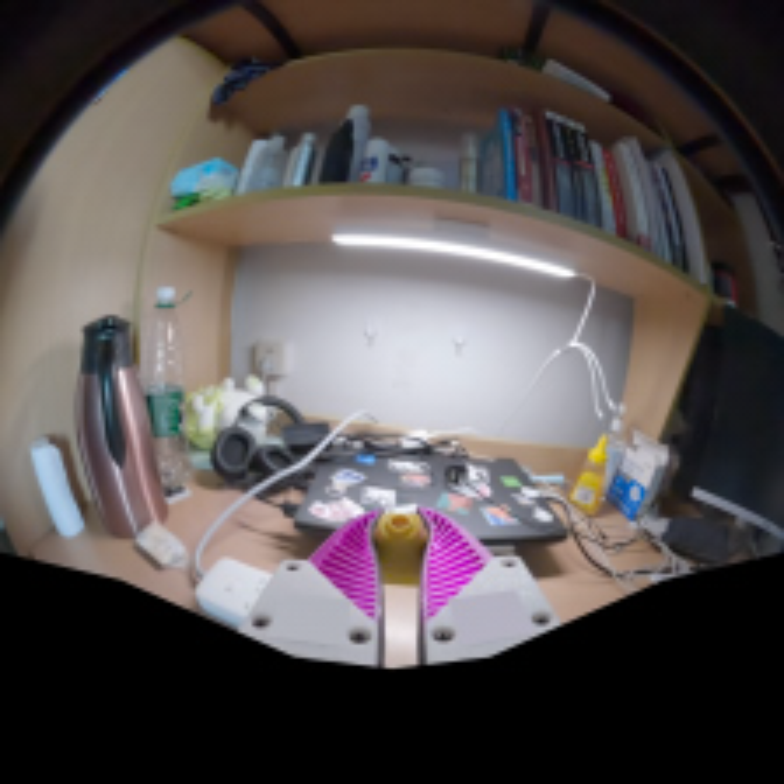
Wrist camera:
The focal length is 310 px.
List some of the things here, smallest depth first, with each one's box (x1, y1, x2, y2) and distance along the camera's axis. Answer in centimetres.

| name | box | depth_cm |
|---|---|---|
| yellow glue bottle | [374, 511, 427, 584] | 12.4 |
| white power strip | [196, 556, 273, 630] | 21.9 |
| book | [536, 112, 556, 210] | 32.6 |
| book | [574, 122, 602, 228] | 33.8 |
| blue tissue pack | [172, 158, 238, 200] | 35.2 |
| clear plastic bottle | [140, 287, 189, 494] | 36.3 |
| black laptop with stickers | [294, 455, 567, 546] | 40.2 |
| yellow glue bottle | [570, 434, 606, 514] | 45.0 |
| black headphones | [210, 396, 304, 490] | 47.1 |

